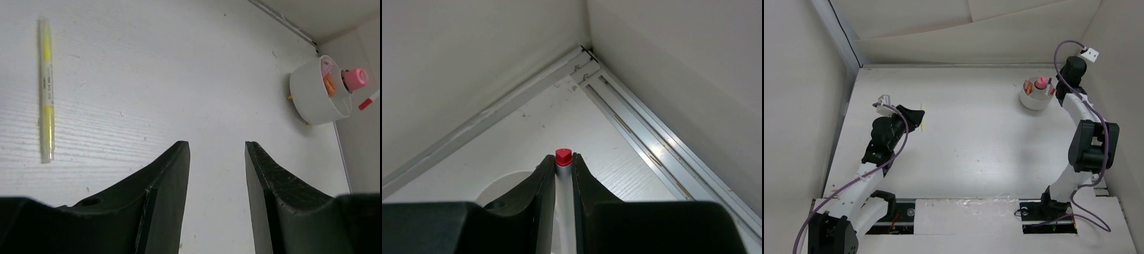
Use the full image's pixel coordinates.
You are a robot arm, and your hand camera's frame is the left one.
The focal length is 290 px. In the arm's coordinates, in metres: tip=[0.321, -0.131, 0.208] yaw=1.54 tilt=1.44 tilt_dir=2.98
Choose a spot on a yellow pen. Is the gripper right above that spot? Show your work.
Yellow pen: at (45, 89)
Where the gripper would land: (73, 202)
Offset right in the picture ≈ -0.054 m
Offset up in the picture ≈ 0.101 m
Picture right, in the arm's axes = (cos(yaw), sin(yaw)) = (cos(1.54), sin(1.54)) = (0.031, 1.000)
Picture up, in the arm's axes = (-sin(yaw), cos(yaw)) = (-1.000, 0.031)
Move = offset right × picture right + offset up × picture up = -0.054 × (0.031, 1.000) + 0.101 × (-1.000, 0.031) = (-0.103, -0.051) m
New position = tip + move = (0.321, -0.131) + (-0.103, -0.051) = (0.218, -0.182) m
Length of the move = √((-0.103)² + (-0.051)²) = 0.115 m
Lined up (within 0.02 m)? 0.115 ≥ 0.02, so no
